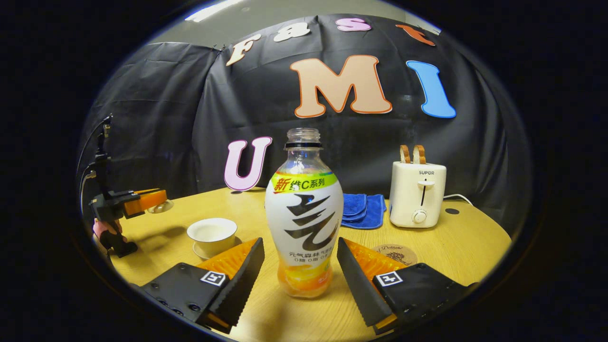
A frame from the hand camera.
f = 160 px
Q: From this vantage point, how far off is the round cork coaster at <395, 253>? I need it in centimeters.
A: 20.1cm
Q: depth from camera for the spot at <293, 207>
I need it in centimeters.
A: 9.3cm
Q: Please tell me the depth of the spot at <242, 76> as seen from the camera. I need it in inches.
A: 27.5in
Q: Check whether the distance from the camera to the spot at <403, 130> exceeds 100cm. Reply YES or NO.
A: NO
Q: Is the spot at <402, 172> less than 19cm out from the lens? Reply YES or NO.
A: NO
